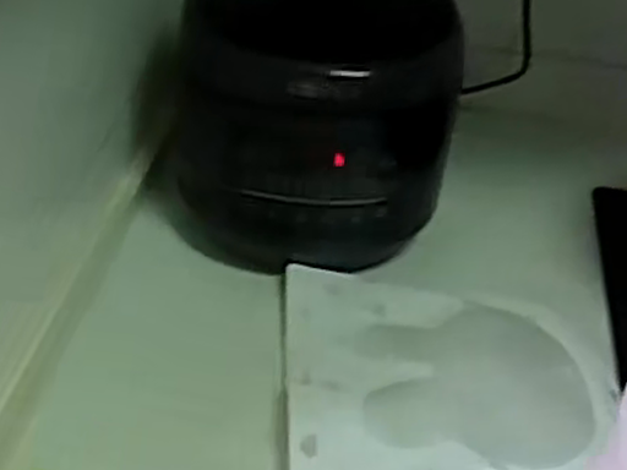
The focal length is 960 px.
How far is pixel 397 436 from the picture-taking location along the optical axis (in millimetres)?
748

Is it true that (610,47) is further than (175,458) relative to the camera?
Yes

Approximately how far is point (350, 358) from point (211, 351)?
0.396 feet

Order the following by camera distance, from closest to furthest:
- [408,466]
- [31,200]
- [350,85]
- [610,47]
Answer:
1. [408,466]
2. [350,85]
3. [31,200]
4. [610,47]

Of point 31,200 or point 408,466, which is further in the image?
point 31,200

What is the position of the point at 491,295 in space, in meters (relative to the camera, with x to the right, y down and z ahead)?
(0.168, 0.057, 0.917)

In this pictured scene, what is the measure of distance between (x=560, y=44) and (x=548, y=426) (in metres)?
0.505

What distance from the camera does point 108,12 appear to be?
1.009 meters

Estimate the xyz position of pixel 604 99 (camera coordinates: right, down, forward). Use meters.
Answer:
(0.335, -0.156, 1.122)

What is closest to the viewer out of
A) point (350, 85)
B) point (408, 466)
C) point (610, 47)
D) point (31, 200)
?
point (408, 466)

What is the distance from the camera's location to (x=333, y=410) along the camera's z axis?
2.501 feet

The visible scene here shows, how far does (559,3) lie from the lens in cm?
104.3

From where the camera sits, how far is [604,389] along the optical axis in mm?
794

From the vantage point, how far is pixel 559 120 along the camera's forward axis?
1129 mm

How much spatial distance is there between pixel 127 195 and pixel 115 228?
0.038 meters

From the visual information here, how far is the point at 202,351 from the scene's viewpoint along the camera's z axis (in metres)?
0.831

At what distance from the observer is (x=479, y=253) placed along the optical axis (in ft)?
3.426

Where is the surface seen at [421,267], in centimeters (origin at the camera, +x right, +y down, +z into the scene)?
(11.6, 3.5, 103.8)

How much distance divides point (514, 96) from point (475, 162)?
0.291 ft

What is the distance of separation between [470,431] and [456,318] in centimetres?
14.4

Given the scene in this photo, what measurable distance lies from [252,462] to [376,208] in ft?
0.873

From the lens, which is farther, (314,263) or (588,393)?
(314,263)

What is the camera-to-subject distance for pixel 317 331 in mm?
847
